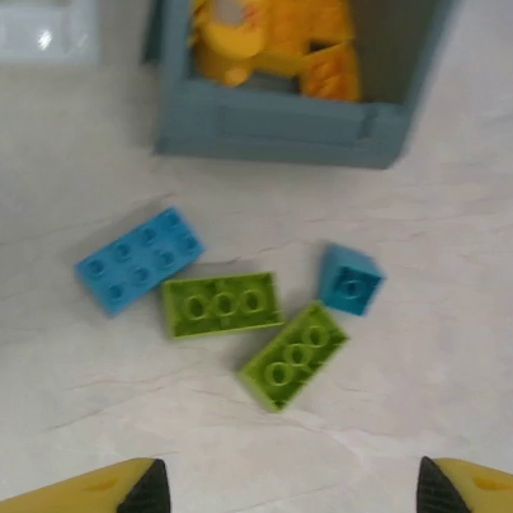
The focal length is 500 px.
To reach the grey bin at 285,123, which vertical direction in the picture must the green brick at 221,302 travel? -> up
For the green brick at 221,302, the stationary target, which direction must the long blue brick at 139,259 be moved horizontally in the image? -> right
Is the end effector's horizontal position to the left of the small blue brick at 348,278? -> yep
